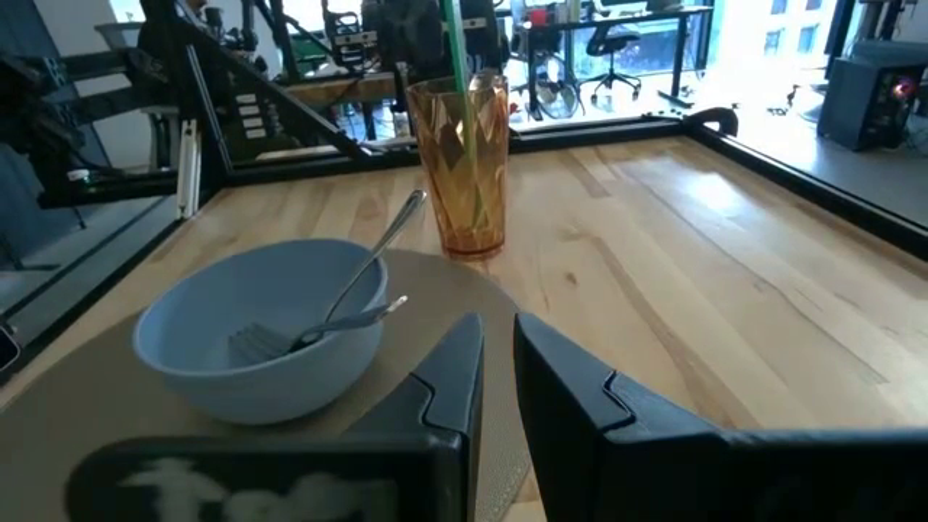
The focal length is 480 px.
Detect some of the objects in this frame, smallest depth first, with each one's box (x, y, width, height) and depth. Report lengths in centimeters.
round beige placemat: [0, 251, 529, 271], 33.2 cm
silver spoon: [229, 190, 199, 170], 33.9 cm
silver spoon: [229, 296, 178, 71], 34.0 cm
light blue bowl: [133, 239, 254, 186], 35.6 cm
black computer case: [818, 59, 107, 92], 269.4 cm
black office chair: [584, 26, 58, 77], 396.0 cm

